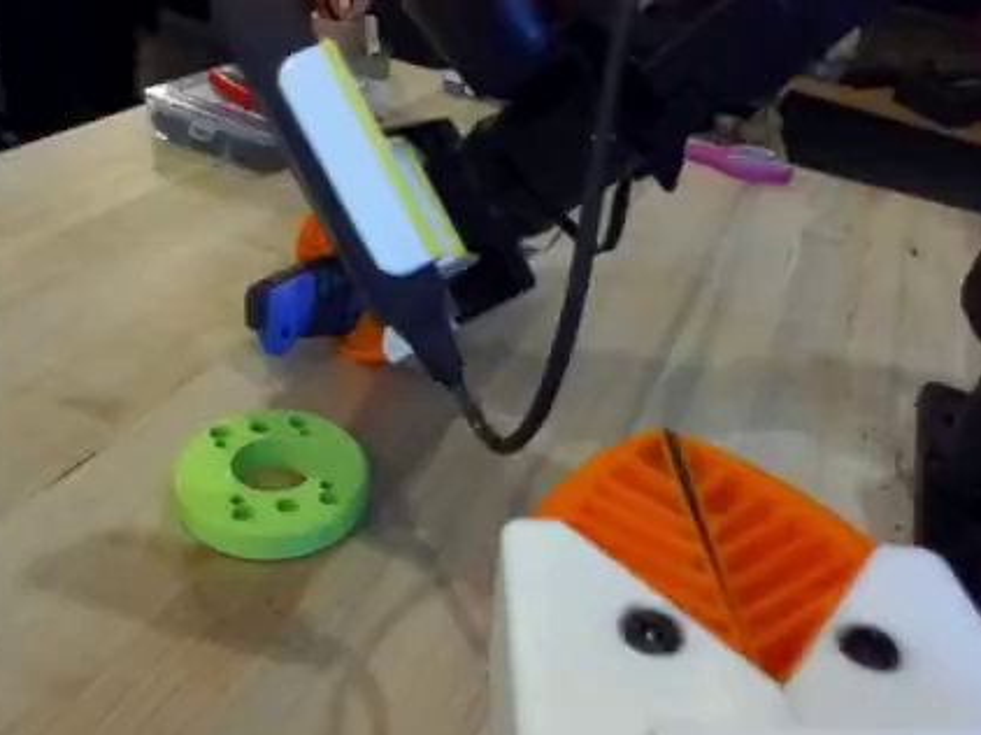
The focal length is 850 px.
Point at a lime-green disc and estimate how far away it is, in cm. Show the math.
Position in the image: (273, 468)
Edges: (175, 484), (366, 484)
Span in pixels = 366 - 175 = 191 px
Actual span: about 8.4 cm
Depth = focal length * actual span / span in pixels = 850 * 8.4 / 191 = 37.4 cm
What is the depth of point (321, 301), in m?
0.477
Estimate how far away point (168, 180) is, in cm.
67.2
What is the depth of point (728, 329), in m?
0.592
